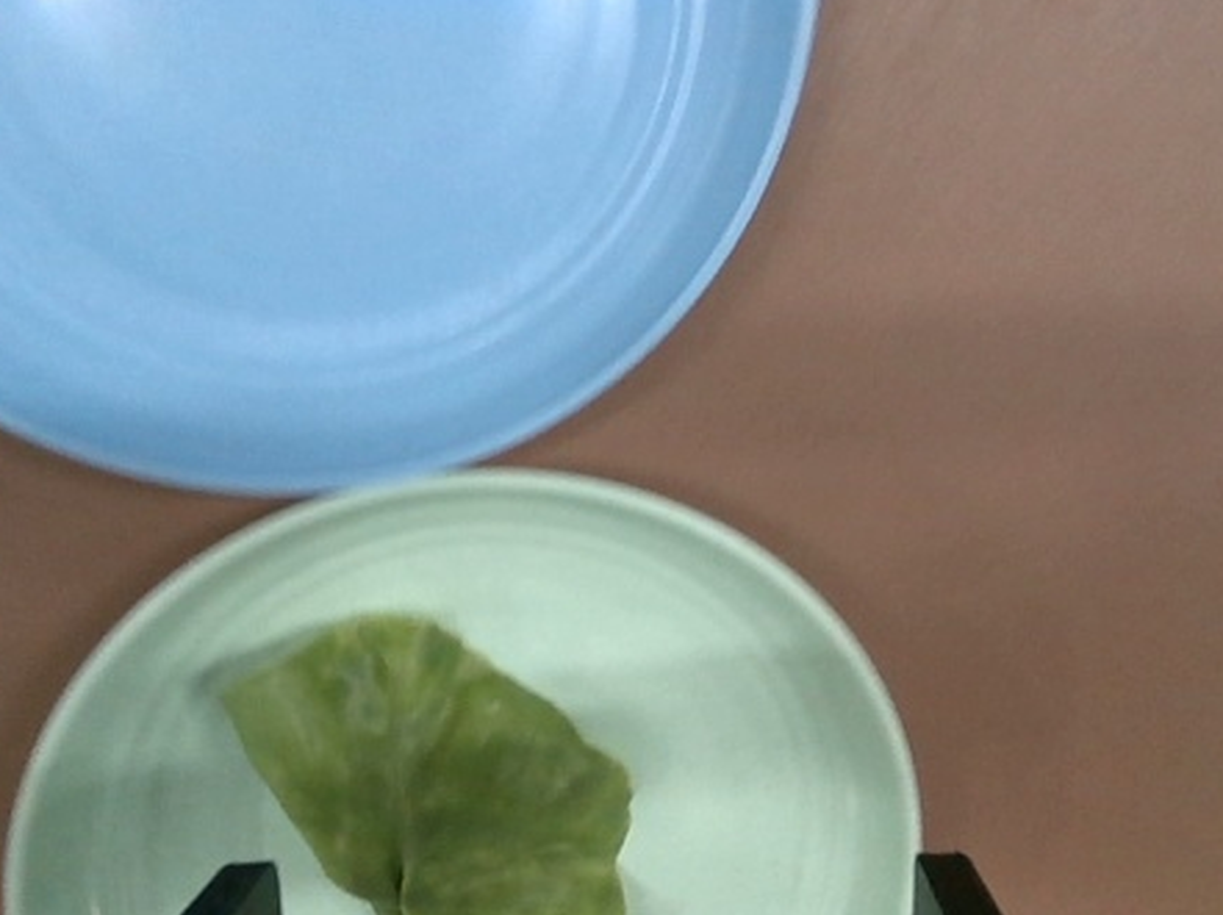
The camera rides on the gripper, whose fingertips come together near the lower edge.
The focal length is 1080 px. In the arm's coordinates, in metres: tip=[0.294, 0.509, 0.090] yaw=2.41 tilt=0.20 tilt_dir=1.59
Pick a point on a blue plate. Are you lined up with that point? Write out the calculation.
Blue plate: pixel (253, 151)
Spot straight below the gripper: (571, 642)
Offset right in the image: about -0.060 m
Offset up in the image: about 0.110 m
Image right, in the arm's axes = (cos(yaw), sin(yaw)) = (cos(2.41), sin(2.41)) = (-0.744, 0.668)
Image up, in the arm's axes = (-sin(yaw), cos(yaw)) = (-0.668, -0.744)
Move = offset right * image right + offset up * image up = -0.060 * (-0.744, 0.668) + 0.110 * (-0.668, -0.744) = (-0.029, -0.122) m
New position = tip + move = (0.294, 0.509) + (-0.029, -0.122) = (0.265, 0.387) m
Distance to move = sqrt((-0.029)^2 + (-0.122)^2) = 0.125 m
Lined up (within 0.02 m)? 0.125 >= 0.02, so no
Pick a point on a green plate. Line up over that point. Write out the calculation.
Green plate: pixel (697, 658)
Spot straight below the gripper: (571, 642)
Offset right in the image: about 0.029 m
Offset up in the image: about -0.005 m
Image right, in the arm's axes = (cos(yaw), sin(yaw)) = (cos(2.41), sin(2.41)) = (-0.744, 0.668)
Image up, in the arm's axes = (-sin(yaw), cos(yaw)) = (-0.668, -0.744)
Move = offset right * image right + offset up * image up = 0.029 * (-0.744, 0.668) + (-0.005) * (-0.668, -0.744) = (-0.018, 0.023) m
New position = tip + move = (0.294, 0.509) + (-0.018, 0.023) = (0.276, 0.532) m
Distance to move = sqrt((-0.018)^2 + 0.023^2) = 0.029 m
Lined up before moving (within 0.02 m)? 0.029 >= 0.02, so no
